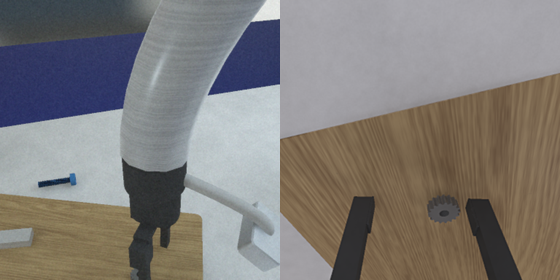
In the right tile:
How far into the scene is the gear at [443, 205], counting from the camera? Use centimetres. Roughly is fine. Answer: Approx. 14 centimeters.
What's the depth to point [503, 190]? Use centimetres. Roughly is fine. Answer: Approx. 15 centimeters.
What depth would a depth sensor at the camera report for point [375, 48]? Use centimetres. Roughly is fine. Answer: Approx. 9 centimeters.
